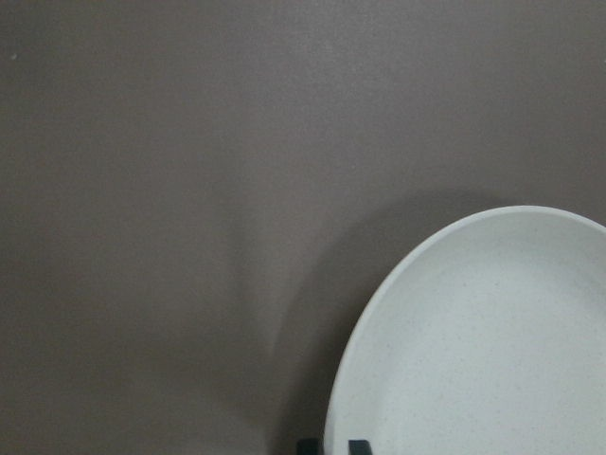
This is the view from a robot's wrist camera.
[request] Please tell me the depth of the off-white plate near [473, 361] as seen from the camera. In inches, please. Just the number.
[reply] 8
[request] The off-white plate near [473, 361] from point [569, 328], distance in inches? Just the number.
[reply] 2
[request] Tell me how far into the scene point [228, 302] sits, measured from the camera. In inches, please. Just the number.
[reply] 7
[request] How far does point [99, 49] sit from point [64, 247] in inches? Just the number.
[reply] 3
